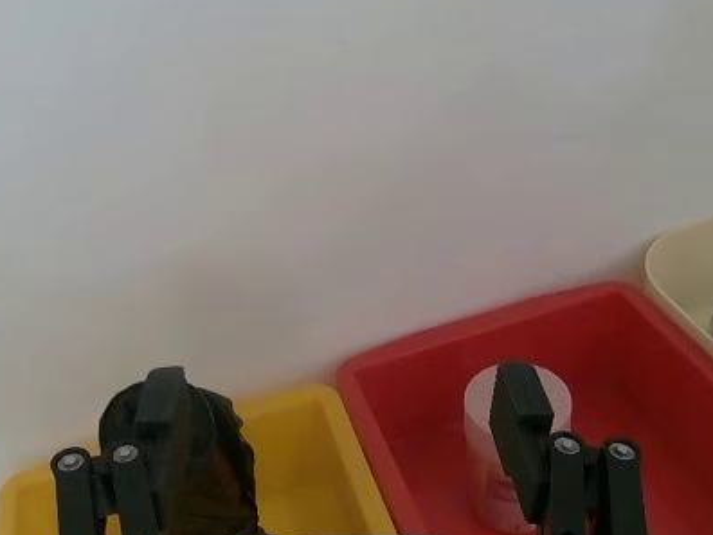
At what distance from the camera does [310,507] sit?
0.40 m

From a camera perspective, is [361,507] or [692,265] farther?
[692,265]

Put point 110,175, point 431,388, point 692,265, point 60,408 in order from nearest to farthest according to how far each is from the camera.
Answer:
1. point 110,175
2. point 60,408
3. point 431,388
4. point 692,265

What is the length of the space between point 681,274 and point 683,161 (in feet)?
0.26

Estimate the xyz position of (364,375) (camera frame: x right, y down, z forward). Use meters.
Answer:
(0.004, 0.060, 0.391)

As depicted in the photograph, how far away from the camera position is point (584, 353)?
1.415 ft

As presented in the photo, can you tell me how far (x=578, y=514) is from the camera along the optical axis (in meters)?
0.14

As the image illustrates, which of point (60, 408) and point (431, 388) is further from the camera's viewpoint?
point (431, 388)

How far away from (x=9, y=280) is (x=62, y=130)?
0.228 feet

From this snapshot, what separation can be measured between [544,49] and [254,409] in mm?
231

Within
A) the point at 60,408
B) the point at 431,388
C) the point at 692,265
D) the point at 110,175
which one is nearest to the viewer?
the point at 110,175

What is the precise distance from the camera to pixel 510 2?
0.33 meters

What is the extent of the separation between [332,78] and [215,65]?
52 millimetres

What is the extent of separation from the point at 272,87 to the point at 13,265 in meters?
0.13

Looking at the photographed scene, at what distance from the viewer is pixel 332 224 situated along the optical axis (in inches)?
13.84

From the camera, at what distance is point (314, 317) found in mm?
375

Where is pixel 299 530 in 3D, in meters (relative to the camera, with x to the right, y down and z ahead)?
(-0.032, 0.148, 0.387)

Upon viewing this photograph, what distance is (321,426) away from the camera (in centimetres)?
37.5

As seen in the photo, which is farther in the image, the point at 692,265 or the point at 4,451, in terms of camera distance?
the point at 692,265

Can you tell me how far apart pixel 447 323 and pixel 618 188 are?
12.3 centimetres

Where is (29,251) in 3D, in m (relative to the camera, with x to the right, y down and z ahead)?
(-0.138, -0.007, 0.293)

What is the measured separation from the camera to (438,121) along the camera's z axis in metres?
0.35

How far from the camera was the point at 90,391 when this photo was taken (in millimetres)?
339
